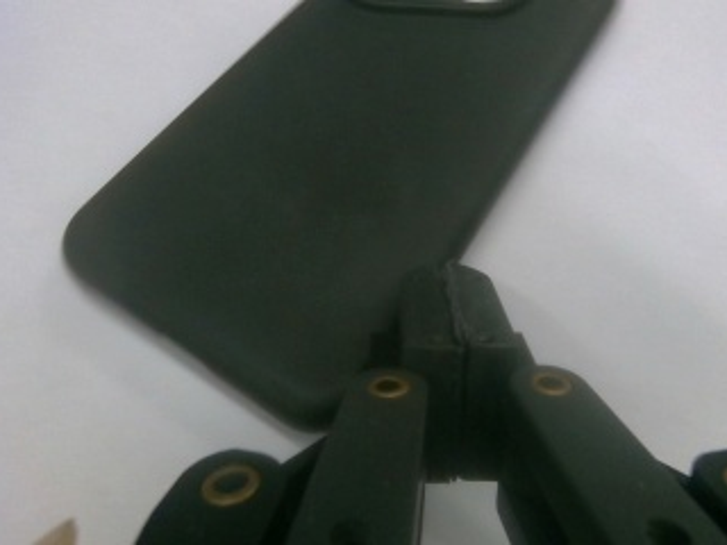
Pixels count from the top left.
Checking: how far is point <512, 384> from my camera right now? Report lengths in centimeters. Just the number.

6.9

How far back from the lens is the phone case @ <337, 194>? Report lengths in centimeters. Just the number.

10.9

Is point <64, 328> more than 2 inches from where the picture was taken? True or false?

True.

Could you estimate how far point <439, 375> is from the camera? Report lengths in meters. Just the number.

0.074

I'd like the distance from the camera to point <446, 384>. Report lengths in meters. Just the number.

0.074

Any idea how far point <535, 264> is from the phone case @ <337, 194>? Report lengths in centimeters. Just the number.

5.2

